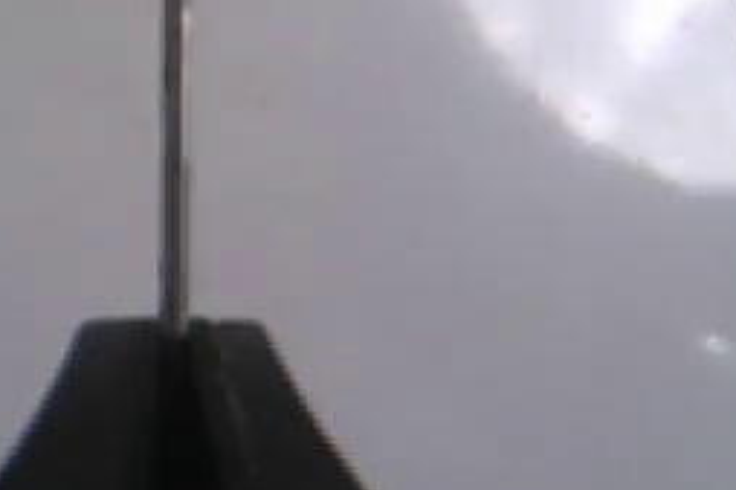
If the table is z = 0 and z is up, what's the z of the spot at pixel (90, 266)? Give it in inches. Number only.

0.0

